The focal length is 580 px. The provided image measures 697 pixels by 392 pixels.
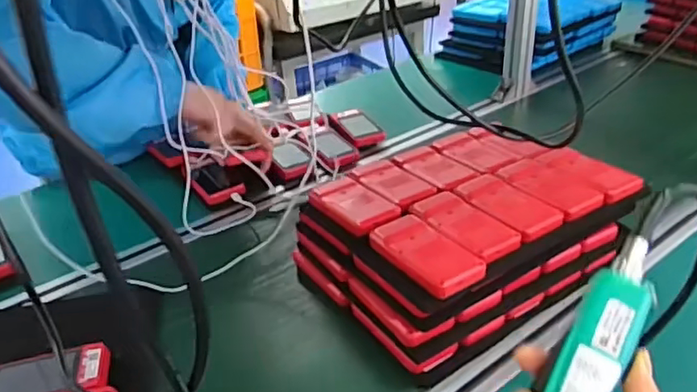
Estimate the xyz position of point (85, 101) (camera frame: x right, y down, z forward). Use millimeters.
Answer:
(-311, -112, 689)

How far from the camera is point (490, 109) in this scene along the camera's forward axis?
122.1 centimetres

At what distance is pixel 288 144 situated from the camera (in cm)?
96.2

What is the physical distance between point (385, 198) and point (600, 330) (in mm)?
388

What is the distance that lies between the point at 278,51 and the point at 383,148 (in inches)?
46.38

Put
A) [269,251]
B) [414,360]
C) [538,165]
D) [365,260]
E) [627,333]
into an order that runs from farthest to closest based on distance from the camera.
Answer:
[269,251] → [538,165] → [365,260] → [414,360] → [627,333]

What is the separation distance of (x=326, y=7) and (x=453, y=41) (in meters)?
0.803

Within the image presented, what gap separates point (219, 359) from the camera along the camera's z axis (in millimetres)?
744

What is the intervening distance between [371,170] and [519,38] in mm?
603

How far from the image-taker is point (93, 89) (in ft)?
2.275

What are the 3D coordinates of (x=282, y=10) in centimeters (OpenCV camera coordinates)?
(-23.0, -65.1, 204.2)

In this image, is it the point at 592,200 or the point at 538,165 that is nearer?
the point at 592,200

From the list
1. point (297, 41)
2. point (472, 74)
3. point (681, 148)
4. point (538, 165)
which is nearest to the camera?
point (538, 165)

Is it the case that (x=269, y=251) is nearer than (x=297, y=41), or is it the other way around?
(x=269, y=251)

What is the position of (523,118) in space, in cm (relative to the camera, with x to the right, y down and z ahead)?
(37.5, -16.7, 124.8)

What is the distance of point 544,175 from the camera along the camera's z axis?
0.722 metres

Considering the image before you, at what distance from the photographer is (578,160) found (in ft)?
2.461

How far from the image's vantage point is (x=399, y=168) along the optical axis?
0.758 m

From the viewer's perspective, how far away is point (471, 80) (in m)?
1.479

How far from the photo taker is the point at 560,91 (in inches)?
52.76

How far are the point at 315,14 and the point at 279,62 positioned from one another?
225mm

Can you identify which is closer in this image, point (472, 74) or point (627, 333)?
point (627, 333)

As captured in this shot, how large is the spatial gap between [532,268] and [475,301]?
9.7cm
